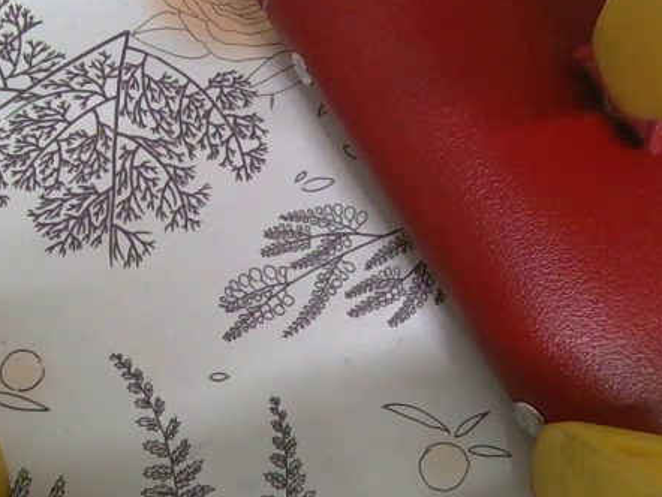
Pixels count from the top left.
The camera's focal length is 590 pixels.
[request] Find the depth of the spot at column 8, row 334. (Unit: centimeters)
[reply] Depth: 9.6 centimetres.
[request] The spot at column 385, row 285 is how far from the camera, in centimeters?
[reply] 10.7 centimetres or so.
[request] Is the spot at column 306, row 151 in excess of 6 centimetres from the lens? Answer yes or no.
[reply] Yes
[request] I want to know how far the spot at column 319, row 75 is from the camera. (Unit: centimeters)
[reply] Approximately 10.2 centimetres.
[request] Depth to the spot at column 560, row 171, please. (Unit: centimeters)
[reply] Approximately 9.7 centimetres.
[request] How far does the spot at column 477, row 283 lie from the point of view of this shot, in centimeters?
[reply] The spot at column 477, row 283 sits about 9.5 centimetres away.
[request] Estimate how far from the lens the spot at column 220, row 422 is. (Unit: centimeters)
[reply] 9.8 centimetres, roughly.
